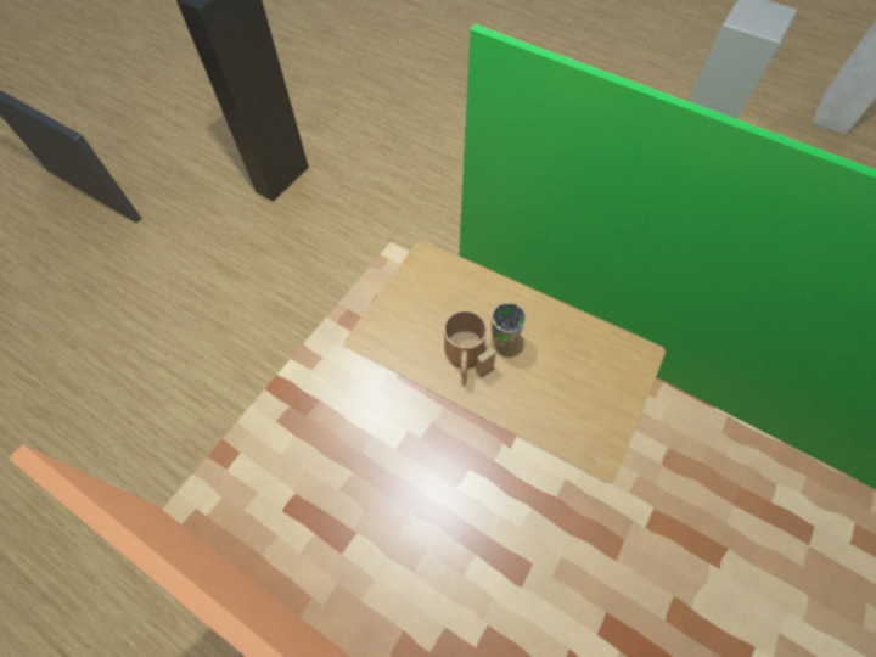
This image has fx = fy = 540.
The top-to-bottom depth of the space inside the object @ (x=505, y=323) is 87 mm.
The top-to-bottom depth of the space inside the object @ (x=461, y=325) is 73 mm.
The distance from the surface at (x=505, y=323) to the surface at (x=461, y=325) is 89 mm.
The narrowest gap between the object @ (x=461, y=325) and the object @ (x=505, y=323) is 11 mm.
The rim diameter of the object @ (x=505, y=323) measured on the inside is 61 mm.
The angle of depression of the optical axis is 60 degrees.
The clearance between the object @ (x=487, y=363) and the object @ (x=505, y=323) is 27 mm.
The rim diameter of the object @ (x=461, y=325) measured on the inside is 78 mm.
